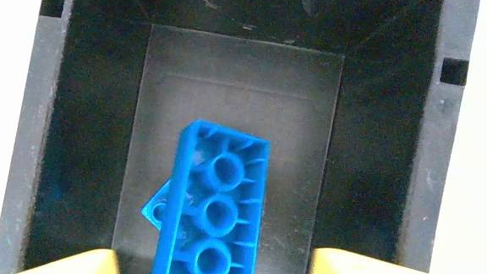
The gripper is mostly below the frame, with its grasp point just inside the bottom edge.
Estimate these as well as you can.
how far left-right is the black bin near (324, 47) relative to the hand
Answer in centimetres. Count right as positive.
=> +5.3
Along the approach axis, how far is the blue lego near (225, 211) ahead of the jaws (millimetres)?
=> 36
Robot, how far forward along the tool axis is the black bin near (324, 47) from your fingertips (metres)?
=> 0.092
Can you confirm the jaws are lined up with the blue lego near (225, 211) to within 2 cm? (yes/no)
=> yes
